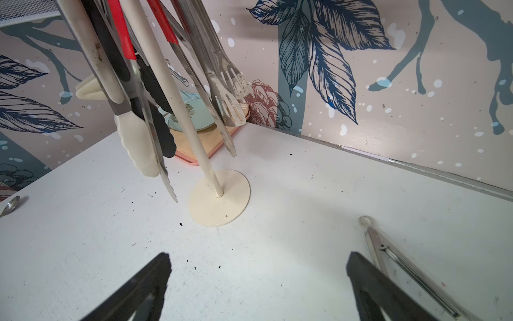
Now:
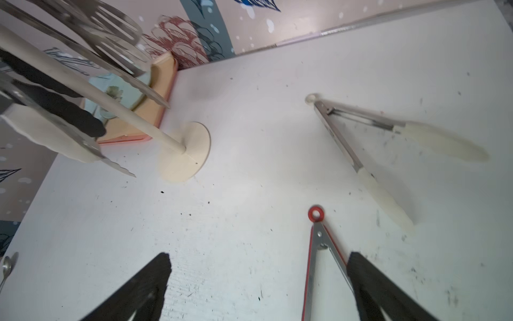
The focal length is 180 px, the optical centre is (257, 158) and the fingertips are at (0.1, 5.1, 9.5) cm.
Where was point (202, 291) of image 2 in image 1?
out of view
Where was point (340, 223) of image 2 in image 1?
out of view
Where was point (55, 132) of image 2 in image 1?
[144, 144]
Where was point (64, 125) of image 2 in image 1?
[156, 141]
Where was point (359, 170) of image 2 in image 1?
out of view
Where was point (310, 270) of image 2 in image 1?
out of view
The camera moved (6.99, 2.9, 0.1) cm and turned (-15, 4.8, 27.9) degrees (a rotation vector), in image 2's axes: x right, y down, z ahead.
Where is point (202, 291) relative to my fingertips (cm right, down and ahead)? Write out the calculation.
In image 1: out of view, so can't triangulate
Depth: about 28.7 cm
Right of the camera: about -8.7 cm
Down from the camera: about 19.7 cm
Offset = (right, down, depth) - fingertips = (-8.7, 19.7, 28.7) - (0.1, 5.1, 9.5) = (-8.8, 14.6, 19.2) cm
Between the fingers? no
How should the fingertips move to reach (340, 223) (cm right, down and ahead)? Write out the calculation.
In image 1: out of view, so can't triangulate
Depth: about 26.1 cm
Right of the camera: about 12.1 cm
Down from the camera: about 8.8 cm
Offset = (right, down, depth) - fingertips = (12.1, 8.8, 26.1) - (0.1, 5.1, 9.5) = (12.0, 3.7, 16.6) cm
Between the fingers? no
